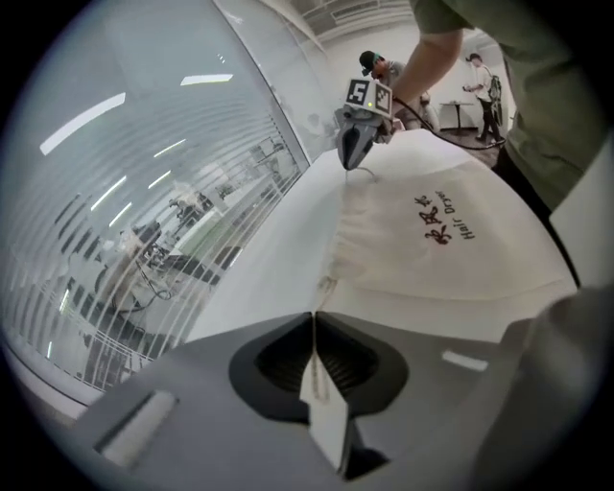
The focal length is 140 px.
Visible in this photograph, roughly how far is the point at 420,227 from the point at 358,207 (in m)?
0.122

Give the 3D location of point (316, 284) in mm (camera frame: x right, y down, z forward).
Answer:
(11, 54, 191)

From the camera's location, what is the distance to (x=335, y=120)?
1.181m

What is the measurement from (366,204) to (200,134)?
451 millimetres

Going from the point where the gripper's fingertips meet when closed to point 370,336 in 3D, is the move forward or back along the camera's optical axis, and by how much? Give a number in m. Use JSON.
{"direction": "back", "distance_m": 0.045}

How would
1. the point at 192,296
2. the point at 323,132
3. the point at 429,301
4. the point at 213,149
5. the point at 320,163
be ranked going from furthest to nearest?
the point at 323,132
the point at 320,163
the point at 213,149
the point at 192,296
the point at 429,301

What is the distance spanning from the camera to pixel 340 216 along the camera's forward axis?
275mm

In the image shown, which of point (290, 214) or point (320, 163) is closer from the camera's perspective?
point (290, 214)

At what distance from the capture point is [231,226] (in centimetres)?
36.1

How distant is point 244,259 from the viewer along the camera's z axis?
329 millimetres

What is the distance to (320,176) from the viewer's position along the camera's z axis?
496mm

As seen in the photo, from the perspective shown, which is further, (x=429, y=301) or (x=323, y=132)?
(x=323, y=132)

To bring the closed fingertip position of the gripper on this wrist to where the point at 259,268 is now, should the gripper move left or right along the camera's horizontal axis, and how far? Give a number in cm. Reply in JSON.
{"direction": "left", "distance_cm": 10.4}

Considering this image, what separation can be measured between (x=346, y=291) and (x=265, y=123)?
2.139ft

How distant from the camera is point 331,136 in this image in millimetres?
1023

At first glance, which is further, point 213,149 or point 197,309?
point 213,149

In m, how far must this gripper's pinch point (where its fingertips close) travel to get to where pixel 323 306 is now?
0.059

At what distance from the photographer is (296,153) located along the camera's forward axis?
62.4 centimetres

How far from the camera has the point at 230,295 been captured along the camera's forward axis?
255 mm

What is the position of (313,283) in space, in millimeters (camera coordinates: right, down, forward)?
(7, 53, 195)

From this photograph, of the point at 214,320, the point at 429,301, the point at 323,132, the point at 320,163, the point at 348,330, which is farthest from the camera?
the point at 323,132

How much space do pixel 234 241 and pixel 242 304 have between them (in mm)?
197

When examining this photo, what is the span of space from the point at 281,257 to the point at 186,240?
0.221 meters

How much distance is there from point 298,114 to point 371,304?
92.6 cm

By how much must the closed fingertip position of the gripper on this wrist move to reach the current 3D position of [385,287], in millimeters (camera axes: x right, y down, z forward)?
(78, -6, 36)

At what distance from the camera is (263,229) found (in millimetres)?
397

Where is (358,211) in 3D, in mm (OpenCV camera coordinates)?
(93, -62, 257)
